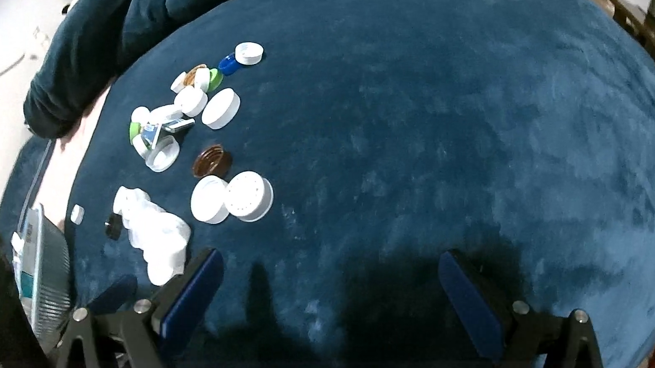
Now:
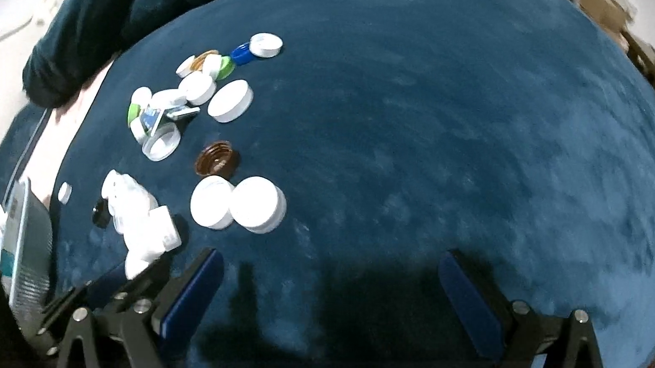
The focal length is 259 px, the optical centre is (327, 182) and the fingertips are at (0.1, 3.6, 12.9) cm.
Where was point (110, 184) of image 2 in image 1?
[122, 199]
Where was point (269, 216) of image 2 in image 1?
[258, 204]
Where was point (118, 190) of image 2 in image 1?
[131, 204]
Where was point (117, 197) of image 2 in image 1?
[130, 210]
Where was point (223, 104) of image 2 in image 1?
[213, 113]
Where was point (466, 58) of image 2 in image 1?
[438, 38]
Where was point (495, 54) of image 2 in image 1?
[467, 30]
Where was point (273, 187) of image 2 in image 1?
[261, 178]
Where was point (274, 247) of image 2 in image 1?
[266, 233]
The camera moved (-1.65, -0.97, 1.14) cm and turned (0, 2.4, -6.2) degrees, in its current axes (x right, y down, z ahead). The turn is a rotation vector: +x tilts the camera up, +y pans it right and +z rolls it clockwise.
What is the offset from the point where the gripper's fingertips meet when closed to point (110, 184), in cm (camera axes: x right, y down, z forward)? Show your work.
Match in image 1: (122, 199)
Lens distortion: too large to triangulate
Depth by eye ≈ 18.9 cm
Right of the camera ≈ -21.5 cm
Down from the camera ≈ 0.2 cm
From the fingertips = (right, down, depth) - fingertips = (-21.5, 0.2, 18.9) - (0.1, 3.6, 12.9) = (-21.6, -3.4, 6.0) cm
If I closed now, would that point be between the fingertips? no
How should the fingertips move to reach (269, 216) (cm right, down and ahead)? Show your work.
Match in image 1: (258, 204)
Lens distortion: small
With the camera's turn undone = (258, 204) rotated by (0, -2.4, 6.2) degrees = (244, 196)
Disparity in x = 244 - 269 = -25 px
Pixels from centre = 244 - 327 = -83 px
Depth = (focal length · move right - pixels from centre · move ahead) / disparity = (259 · (-1.65) - (-83) · 1.14) / (-25) = (-427.35 - (-94.62)) / (-25) = -332.73 / (-25) = 13.3 cm
Right of the camera = (x - centre x) · depth / focal length = (269 - 327) · 13.3 / 259 = -3.0 cm
Down from the camera = (y - centre y) · depth / focal length = (216 - 182) · 13.3 / 259 = 1.7 cm
From the fingertips = (right, down, depth) - fingertips = (-3.0, 1.7, 13.3) - (0.1, 3.6, 12.9) = (-3.1, -1.9, 0.4) cm
If I closed now, would that point be between the fingertips? maybe
